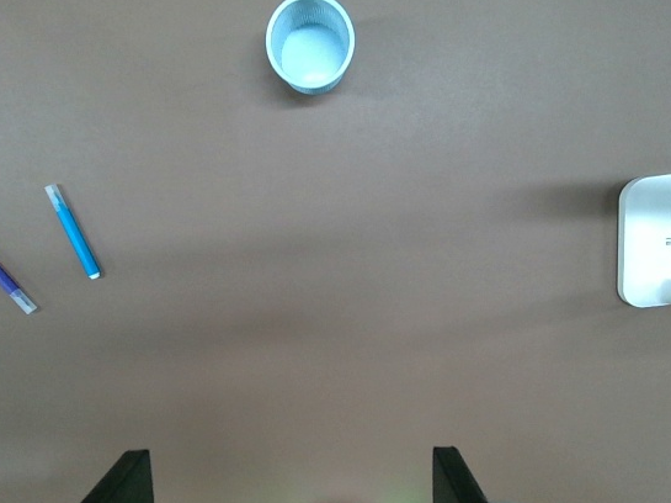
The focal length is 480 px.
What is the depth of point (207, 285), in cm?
64.8
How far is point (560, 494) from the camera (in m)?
0.713
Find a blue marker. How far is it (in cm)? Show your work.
Location: (65, 216)
Edges: (50, 185), (96, 278)
Span in pixels = sqrt((96 - 50)**2 + (278 - 185)**2) = 104 px
True span ~ 13.3 cm
Depth = focal length * true span / span in pixels = 480 * 13.3 / 104 = 61.4 cm
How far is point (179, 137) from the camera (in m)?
0.600
